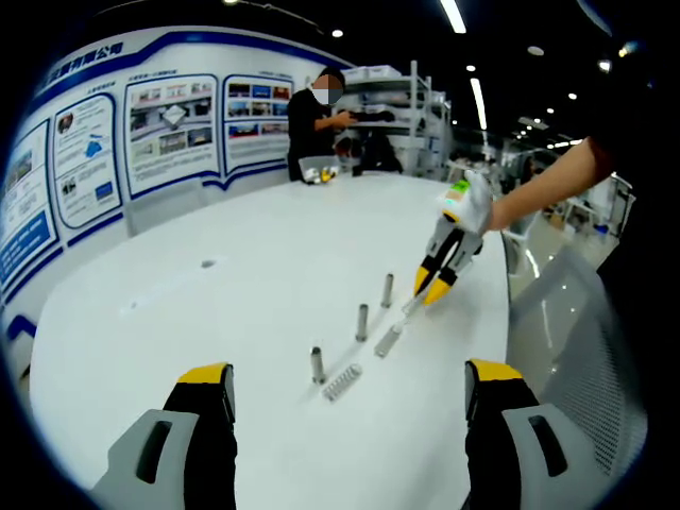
less depth (the spot at column 267, row 258 vs the bench @ column 308, row 234)	the spot at column 267, row 258
viewer distance to the spot at column 273, row 265	46.6 cm
further back: the spot at column 256, row 150 or the spot at column 176, row 326	the spot at column 256, row 150
range to the spot at column 453, row 194	26.5 cm
depth order the spot at column 240, row 395 vs the spot at column 437, row 94 - farther	the spot at column 437, row 94
